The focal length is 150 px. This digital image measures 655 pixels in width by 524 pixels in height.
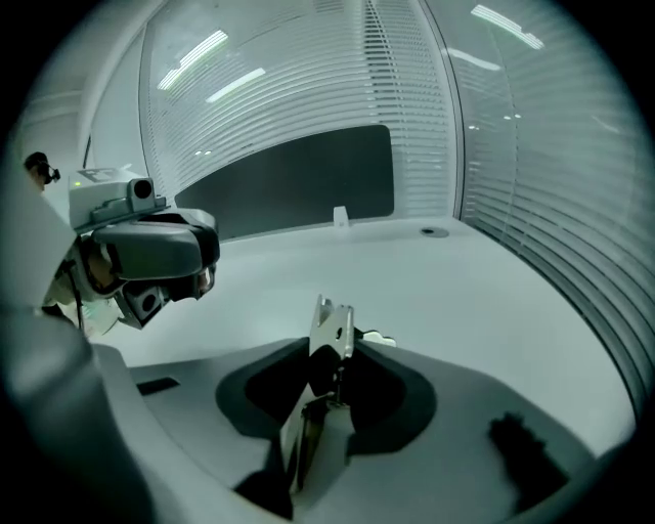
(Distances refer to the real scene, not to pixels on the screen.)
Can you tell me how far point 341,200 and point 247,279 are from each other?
0.301 metres

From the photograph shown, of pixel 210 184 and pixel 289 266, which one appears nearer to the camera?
pixel 289 266

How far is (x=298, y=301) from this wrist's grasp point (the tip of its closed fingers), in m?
0.107

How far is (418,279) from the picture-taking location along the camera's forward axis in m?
0.200

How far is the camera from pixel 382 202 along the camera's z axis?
0.384 meters

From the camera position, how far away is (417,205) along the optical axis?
15.65 inches

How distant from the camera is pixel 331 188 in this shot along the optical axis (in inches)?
15.12

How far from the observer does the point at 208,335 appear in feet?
0.567

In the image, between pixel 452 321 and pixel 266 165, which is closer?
pixel 452 321

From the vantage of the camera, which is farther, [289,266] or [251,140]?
[251,140]

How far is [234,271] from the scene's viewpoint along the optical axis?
314mm

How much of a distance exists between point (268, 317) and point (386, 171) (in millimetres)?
404

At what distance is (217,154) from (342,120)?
0.400 metres

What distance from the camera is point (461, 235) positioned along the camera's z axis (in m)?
0.271

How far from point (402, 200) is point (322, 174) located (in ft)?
0.764

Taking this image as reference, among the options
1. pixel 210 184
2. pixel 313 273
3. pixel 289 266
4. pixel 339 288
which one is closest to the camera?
pixel 339 288

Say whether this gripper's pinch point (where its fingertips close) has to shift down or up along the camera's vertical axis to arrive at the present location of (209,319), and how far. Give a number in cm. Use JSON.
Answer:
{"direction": "down", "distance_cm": 4.0}

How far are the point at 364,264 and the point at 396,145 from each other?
1.102 ft

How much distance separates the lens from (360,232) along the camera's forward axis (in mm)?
369

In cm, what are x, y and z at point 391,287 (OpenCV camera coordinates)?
(8.6, 3.6, 19.9)

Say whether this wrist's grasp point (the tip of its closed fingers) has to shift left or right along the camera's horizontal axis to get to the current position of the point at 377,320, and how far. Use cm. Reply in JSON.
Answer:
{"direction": "right", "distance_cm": 6.1}

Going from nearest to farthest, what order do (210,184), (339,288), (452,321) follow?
(452,321)
(339,288)
(210,184)

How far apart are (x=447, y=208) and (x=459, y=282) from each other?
334 millimetres

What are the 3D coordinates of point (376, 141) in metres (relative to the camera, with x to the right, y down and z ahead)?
(0.116, -0.285, 0.309)

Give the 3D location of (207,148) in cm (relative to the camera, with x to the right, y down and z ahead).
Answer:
(-40.2, -37.2, 37.0)

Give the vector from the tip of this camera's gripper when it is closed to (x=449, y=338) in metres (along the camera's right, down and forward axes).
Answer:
(0.129, 0.025, 0.014)

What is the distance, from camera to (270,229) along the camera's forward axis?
469 mm
